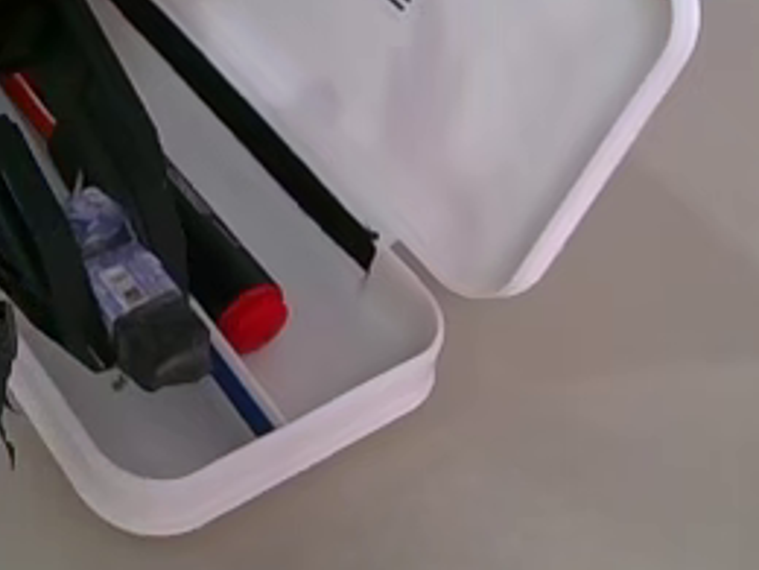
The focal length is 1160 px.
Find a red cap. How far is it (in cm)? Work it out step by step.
Position in the image: (252, 323)
Opposite edges: (229, 343), (282, 289)
Apparent size = sqrt((282 - 229)^2 + (343 - 289)^2) = 76 px
Real size ≈ 1.7 cm
Distance from the camera = focal length * real size / apparent size = 1160 * 1.7 / 76 = 25.9 cm
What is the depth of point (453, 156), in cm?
26.3
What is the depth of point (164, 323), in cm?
21.6
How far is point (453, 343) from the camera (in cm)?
26.7
